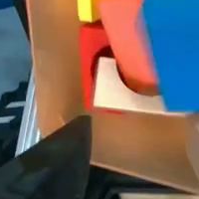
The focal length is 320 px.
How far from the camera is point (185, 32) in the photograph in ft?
0.480

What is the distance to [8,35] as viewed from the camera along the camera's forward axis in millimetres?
1298

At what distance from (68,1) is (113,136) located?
0.094 m

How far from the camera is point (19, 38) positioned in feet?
4.205

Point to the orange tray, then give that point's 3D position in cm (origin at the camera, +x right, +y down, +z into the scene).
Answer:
[43,76], at (-3.3, -1.4, 19.8)

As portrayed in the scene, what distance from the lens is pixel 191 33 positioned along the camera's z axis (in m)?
0.146

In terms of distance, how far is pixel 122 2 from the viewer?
166 millimetres

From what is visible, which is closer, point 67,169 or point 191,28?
point 67,169

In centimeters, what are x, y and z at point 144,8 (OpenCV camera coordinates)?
(2.1, -4.2, 14.7)

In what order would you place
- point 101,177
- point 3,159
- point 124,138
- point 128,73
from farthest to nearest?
point 3,159, point 101,177, point 124,138, point 128,73

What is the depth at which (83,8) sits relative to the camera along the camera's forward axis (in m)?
0.185

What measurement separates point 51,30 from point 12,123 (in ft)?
0.800

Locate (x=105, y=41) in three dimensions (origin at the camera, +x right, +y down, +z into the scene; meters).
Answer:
(0.004, -0.036, 0.196)

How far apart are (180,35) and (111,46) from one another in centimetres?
4.6

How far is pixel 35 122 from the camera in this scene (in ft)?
0.775

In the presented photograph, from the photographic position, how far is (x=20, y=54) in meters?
1.320

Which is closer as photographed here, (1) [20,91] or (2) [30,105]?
(2) [30,105]

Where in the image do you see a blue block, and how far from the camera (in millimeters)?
[182, 46], 151 millimeters

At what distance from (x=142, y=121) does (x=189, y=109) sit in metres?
0.067
